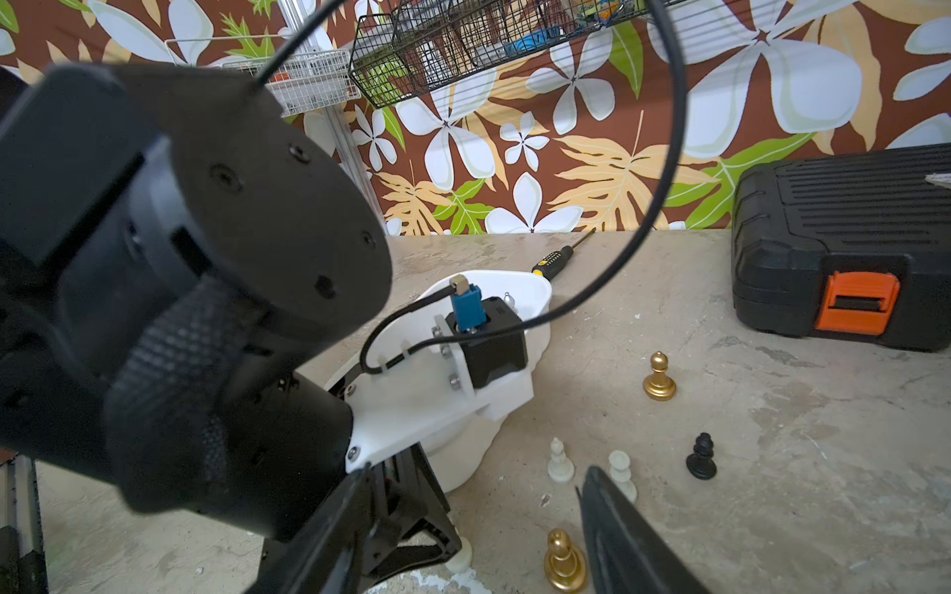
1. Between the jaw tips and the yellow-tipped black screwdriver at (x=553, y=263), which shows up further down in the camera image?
The jaw tips.
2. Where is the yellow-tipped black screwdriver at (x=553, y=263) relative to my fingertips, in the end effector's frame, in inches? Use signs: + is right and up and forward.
(4.4, -3.6, 15.6)
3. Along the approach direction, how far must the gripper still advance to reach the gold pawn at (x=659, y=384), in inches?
6.4
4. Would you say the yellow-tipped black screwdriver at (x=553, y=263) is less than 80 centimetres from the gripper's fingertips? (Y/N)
Y.
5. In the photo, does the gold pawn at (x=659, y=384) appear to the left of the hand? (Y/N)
N.
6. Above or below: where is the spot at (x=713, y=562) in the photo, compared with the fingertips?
Below.
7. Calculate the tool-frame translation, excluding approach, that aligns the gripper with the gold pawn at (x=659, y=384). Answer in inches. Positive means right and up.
(6.1, -4.0)
